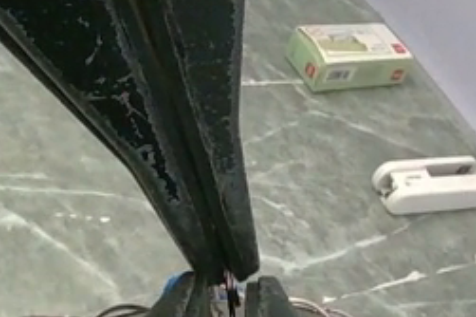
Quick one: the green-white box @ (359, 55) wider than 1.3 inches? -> Yep.
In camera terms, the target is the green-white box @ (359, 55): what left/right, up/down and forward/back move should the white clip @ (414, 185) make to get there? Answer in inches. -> 1.3 inches left; 4.7 inches up; 3.4 inches forward.
